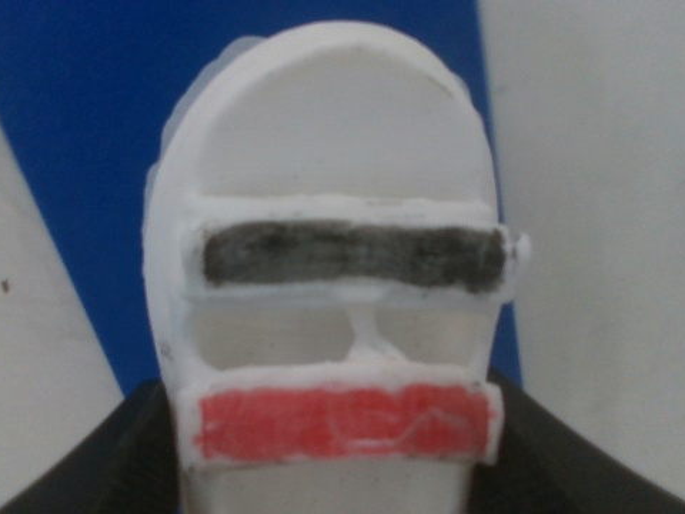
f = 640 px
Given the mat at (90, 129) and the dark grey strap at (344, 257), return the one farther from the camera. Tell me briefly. That's the mat.
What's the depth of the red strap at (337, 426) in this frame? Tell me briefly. Maybe 86 mm.
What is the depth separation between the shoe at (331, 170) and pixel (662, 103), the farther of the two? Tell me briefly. Approximately 60 mm.
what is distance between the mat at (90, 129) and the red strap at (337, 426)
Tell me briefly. That's roughly 90 mm.
